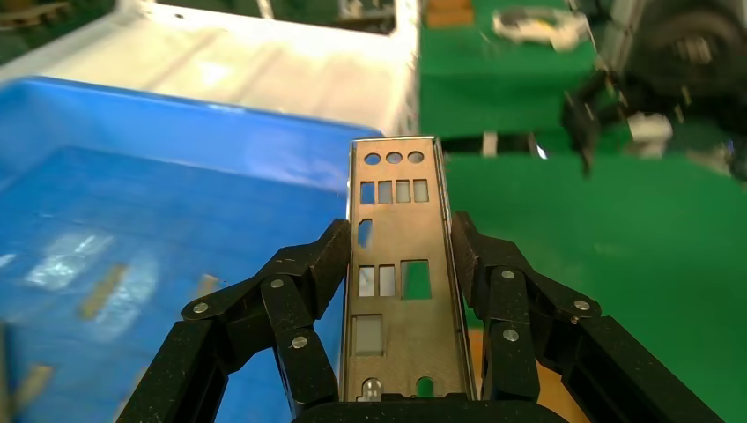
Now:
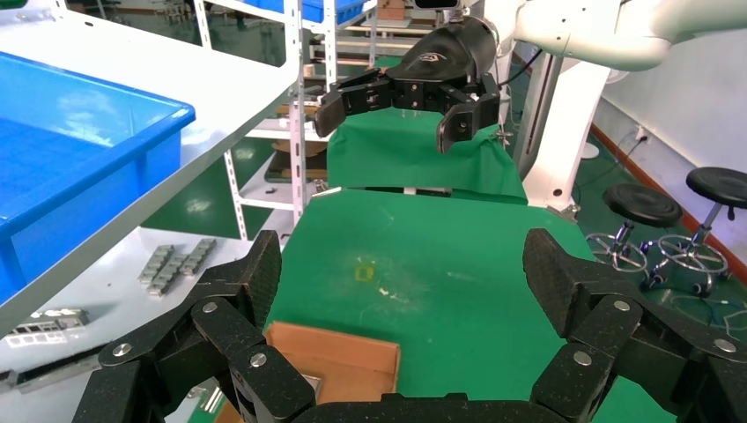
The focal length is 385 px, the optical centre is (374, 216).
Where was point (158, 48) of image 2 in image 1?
[262, 35]
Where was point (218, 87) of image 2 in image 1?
[344, 75]
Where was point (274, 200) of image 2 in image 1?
hidden
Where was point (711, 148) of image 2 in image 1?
out of view
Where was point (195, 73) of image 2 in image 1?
[312, 59]
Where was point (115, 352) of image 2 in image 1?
on the gripper
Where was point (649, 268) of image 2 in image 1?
out of view
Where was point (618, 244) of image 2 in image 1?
out of view
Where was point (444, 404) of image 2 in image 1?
on the gripper
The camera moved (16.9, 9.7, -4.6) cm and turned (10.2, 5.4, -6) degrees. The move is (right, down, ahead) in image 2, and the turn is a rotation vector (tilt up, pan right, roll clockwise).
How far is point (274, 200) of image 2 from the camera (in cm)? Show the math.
Match in image 1: hidden, so can't triangulate
Estimated depth: about 165.5 cm
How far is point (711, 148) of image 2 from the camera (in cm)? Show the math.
Match in image 1: out of view, so can't triangulate
Estimated depth: about 216.8 cm
